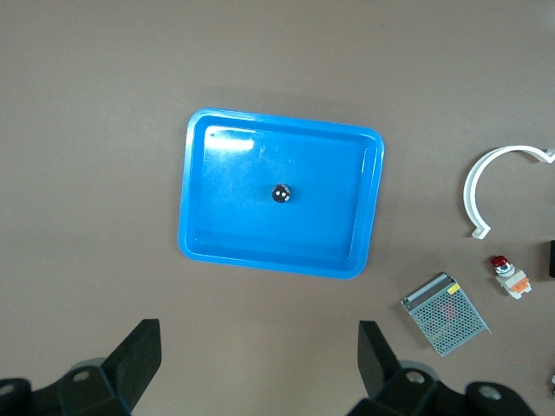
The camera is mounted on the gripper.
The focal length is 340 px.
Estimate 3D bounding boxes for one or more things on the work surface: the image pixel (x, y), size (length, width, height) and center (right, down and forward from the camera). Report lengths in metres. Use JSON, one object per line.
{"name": "blue plastic tray", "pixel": [285, 194], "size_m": [0.329, 0.259, 0.032], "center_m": [0.002, -0.022, 0.588]}

